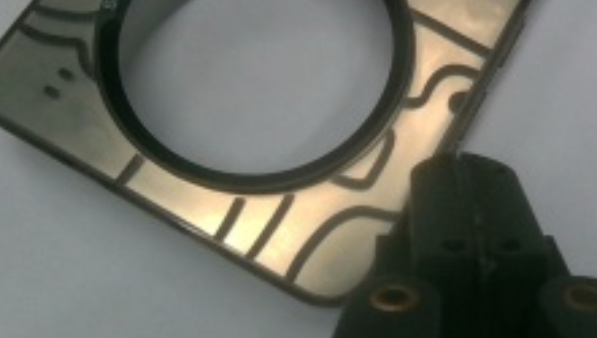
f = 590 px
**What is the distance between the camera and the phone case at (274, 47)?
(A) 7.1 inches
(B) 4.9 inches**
B

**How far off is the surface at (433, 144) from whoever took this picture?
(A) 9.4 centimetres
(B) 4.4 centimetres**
A

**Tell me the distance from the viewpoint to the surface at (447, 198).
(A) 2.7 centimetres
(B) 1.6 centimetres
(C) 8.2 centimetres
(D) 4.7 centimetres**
C

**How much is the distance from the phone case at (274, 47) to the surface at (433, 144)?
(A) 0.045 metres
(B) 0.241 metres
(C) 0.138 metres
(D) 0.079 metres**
A

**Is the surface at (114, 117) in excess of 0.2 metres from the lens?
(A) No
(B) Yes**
A

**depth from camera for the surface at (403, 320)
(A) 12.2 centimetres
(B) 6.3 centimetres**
B

